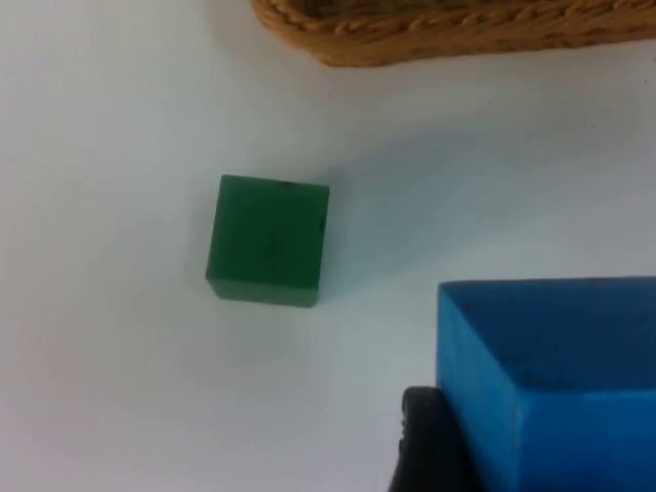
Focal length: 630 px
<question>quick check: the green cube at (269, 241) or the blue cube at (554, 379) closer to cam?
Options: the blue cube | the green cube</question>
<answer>the blue cube</answer>
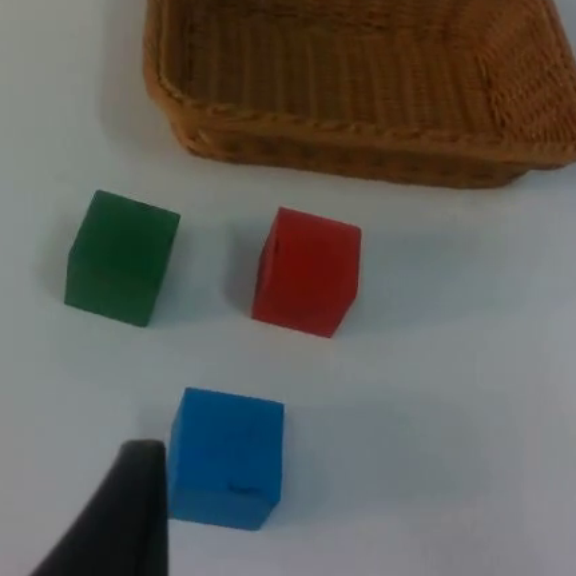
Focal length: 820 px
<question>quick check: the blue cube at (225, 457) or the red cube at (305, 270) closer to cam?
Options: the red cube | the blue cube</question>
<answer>the blue cube</answer>
